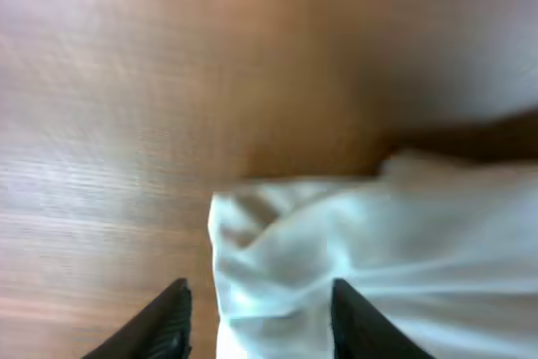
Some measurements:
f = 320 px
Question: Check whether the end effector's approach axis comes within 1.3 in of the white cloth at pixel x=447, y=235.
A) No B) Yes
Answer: A) No

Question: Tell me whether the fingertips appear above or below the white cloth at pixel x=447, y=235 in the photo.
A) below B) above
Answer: A) below

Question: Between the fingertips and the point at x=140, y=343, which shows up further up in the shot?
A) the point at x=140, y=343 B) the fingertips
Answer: B) the fingertips

